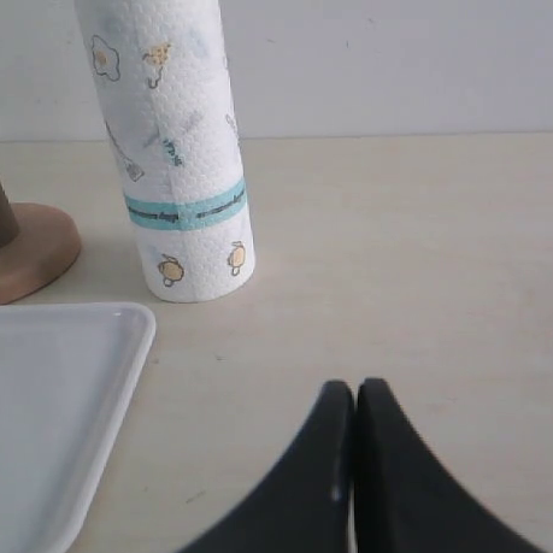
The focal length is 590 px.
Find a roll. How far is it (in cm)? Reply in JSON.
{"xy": [157, 51], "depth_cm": 33.4}
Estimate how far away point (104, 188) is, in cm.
57.7
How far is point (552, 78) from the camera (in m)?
0.620
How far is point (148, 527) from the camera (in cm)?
29.0
